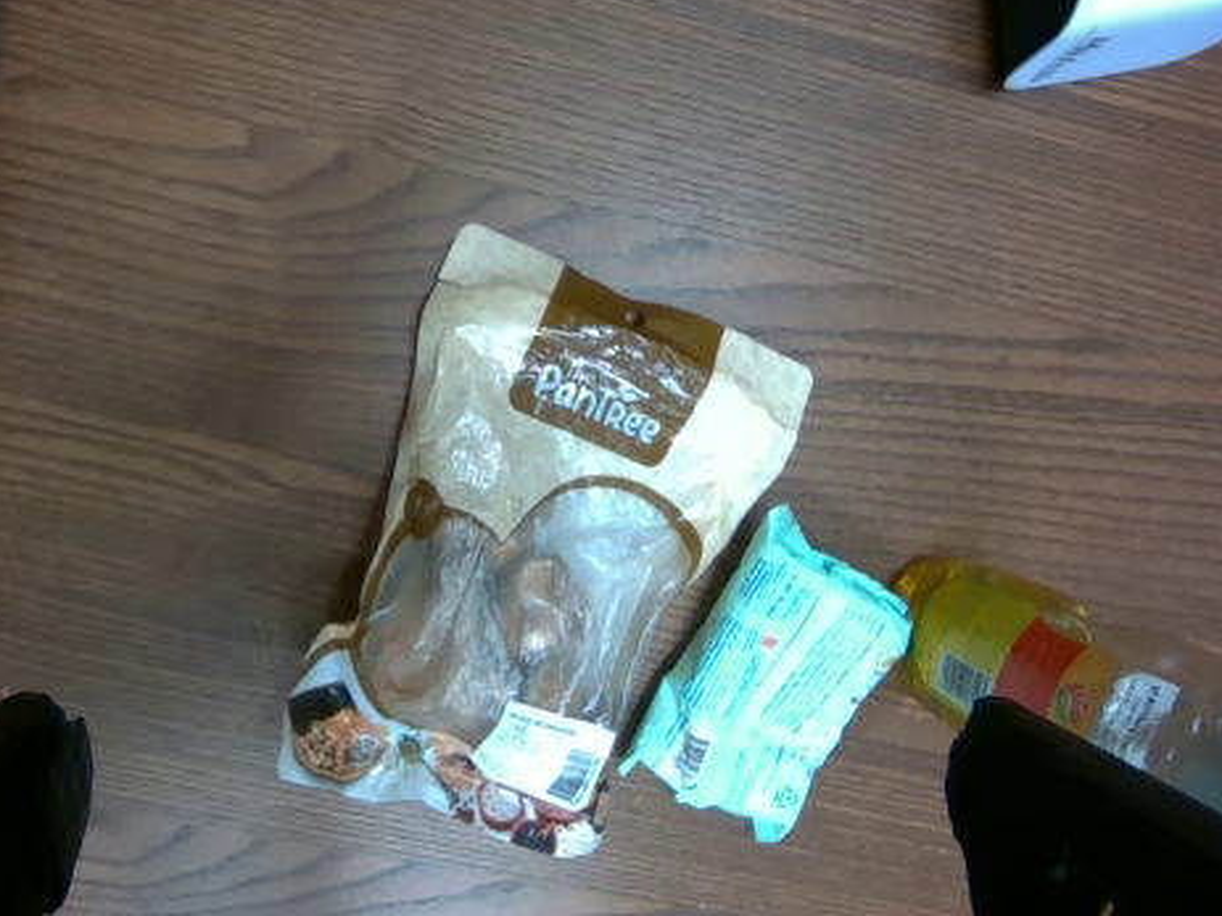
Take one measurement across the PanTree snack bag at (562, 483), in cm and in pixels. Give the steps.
Physical span ~ 21.4 cm
Edges: (430, 806), (638, 301)
Apparent span = sqrt((638 - 430)**2 + (806 - 301)**2) = 546 px
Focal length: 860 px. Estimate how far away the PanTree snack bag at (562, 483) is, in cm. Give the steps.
Depth = focal length * physical span / apparent span = 860 * 21.4 / 546 = 33.7 cm
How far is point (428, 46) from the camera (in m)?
0.332
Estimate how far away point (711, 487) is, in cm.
34.4
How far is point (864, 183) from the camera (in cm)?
34.9
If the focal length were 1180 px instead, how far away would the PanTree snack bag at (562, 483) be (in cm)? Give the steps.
Depth = focal length * physical span / apparent span = 1180 * 21.4 / 546 = 46.2 cm
